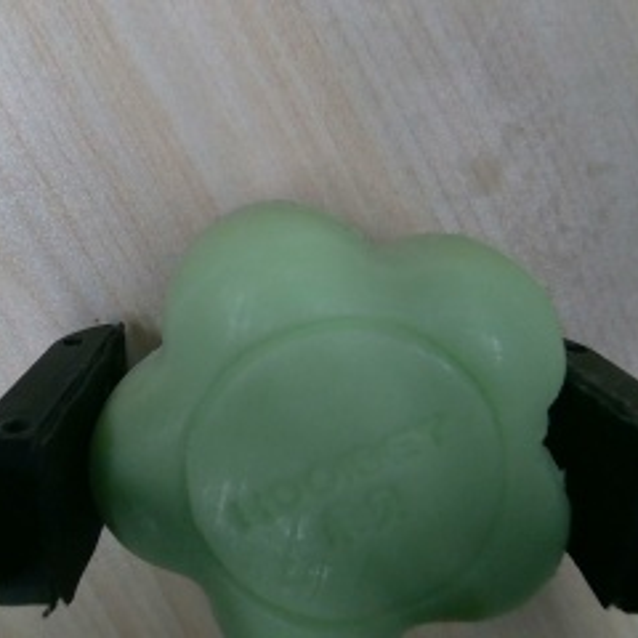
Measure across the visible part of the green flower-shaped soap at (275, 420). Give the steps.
Physical span ≈ 5.1 cm
Endpoints: (99, 420), (546, 420)
Apparent span = 546 - 99 = 447 px
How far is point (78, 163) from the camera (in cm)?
9.5
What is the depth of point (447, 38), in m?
0.09
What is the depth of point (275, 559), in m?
0.06
